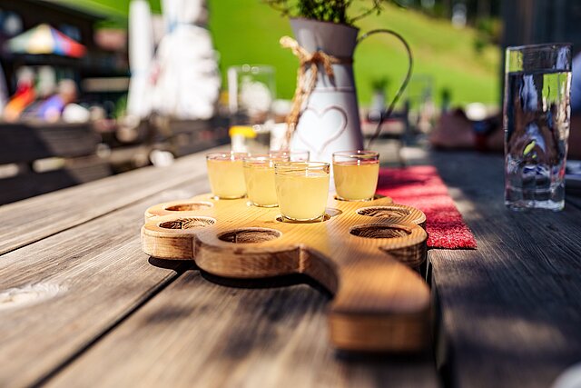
Operator: nearer the camera? the pitcher handle at column 402, row 84 or the shot glass with yellow liquid at column 301, row 190
Robot: the shot glass with yellow liquid
Operator: From where this photo was taken, how far away is the spot at column 254, row 174?
Robot: 0.750 metres
Operator: What's the spatial distance between the wooden shot glass holder at column 316, row 252 and the tall drinking glass at column 536, row 125?
Robot: 0.321 metres
Operator: I want to know how far the wooden shot glass holder is from the camera.
Robot: 0.612 metres
Operator: Depth of the tall drinking glass at column 536, row 125 from the viewer?
Robot: 0.818 metres
Operator: I want the depth gap: how far behind the spot at column 243, row 325 is the spot at column 528, row 88?
Robot: 0.250 metres
Operator: How much distance separates the camera from the spot at column 320, row 330?
Robot: 0.556 metres
